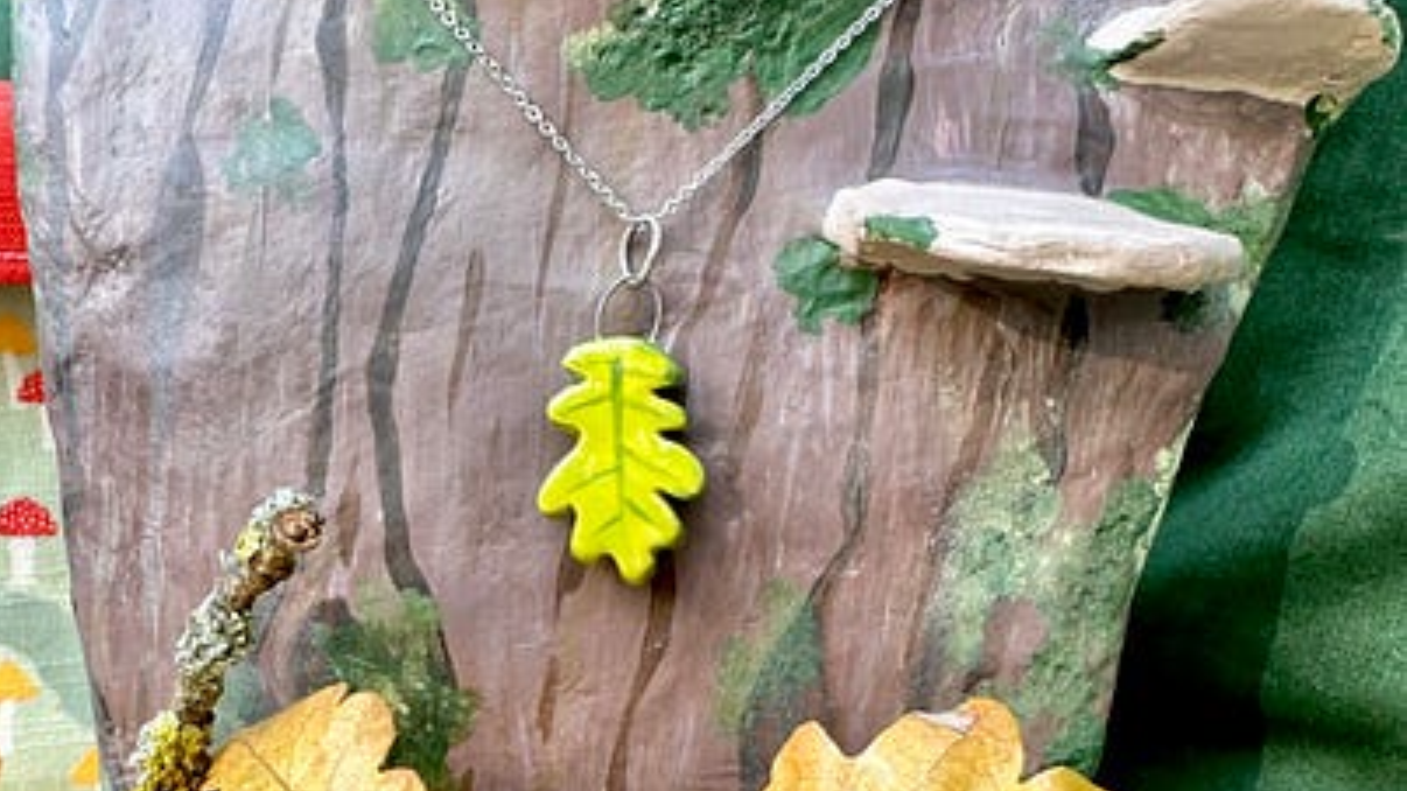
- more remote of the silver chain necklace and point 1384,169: Point 1384,169
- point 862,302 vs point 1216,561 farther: Point 1216,561
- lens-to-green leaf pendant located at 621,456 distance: 367 millimeters
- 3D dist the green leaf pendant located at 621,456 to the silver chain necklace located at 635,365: 12 millimeters
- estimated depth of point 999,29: 370 millimeters
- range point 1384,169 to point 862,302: 140 millimeters
